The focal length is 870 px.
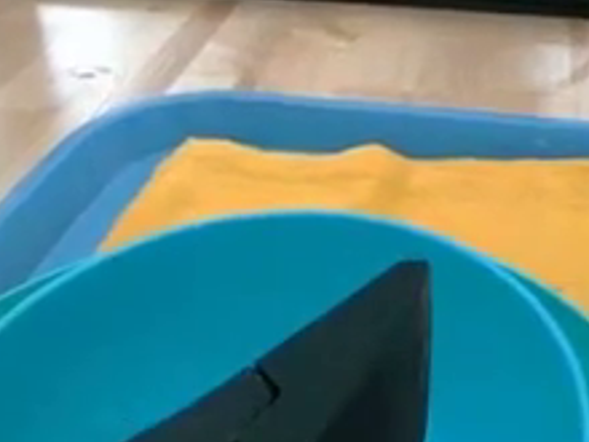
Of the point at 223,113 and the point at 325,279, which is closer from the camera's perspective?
the point at 325,279

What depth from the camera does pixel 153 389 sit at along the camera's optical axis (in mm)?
261

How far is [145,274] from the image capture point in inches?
10.14

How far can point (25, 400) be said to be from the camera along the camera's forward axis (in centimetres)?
24.1

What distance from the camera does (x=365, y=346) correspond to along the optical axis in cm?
8.0

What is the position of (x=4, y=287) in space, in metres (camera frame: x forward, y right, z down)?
(0.379, -0.110, 0.025)

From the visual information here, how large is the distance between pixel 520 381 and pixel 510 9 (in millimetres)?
423

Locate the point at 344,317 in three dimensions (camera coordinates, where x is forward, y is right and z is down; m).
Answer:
(0.088, 0.005, 0.009)

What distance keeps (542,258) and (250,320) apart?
142mm

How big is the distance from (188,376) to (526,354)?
0.097 metres

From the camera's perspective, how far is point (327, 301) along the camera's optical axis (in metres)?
0.264

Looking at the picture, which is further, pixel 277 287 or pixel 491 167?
pixel 491 167

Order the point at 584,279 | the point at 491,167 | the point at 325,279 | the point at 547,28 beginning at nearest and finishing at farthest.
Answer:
the point at 325,279
the point at 584,279
the point at 491,167
the point at 547,28

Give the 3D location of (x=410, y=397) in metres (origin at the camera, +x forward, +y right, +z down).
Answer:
(0.092, 0.012, 0.018)

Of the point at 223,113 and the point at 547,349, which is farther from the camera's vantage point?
the point at 223,113

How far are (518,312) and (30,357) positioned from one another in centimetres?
12.4

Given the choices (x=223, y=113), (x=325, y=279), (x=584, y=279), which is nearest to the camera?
(x=325, y=279)

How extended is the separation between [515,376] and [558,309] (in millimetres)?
71

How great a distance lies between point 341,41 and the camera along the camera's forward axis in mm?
566

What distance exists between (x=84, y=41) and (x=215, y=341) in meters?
0.368

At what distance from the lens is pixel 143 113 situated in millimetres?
456

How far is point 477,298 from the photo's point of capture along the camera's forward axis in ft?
0.784

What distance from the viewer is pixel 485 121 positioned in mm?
422
